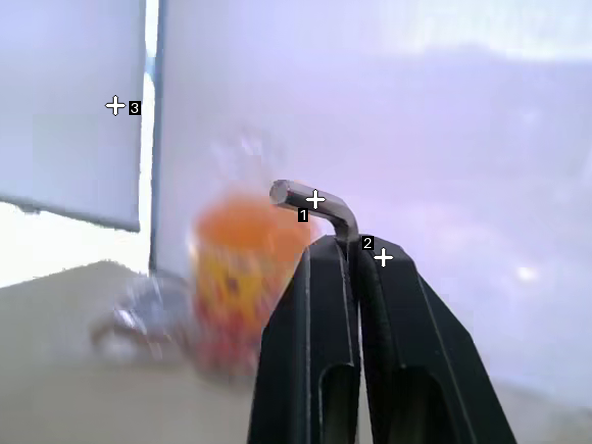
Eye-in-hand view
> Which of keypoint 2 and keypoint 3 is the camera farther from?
keypoint 3
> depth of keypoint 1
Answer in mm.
90
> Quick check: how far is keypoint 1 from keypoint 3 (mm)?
840
